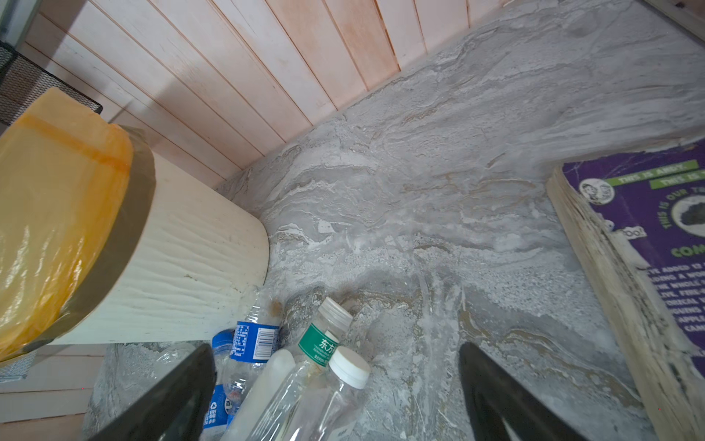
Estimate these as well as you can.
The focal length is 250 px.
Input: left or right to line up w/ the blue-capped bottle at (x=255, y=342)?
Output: left
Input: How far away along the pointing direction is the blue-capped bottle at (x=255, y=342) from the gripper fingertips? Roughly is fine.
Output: 15 centimeters
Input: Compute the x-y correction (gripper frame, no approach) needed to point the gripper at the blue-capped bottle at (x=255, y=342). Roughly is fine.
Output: left by 10 centimeters, down by 18 centimeters
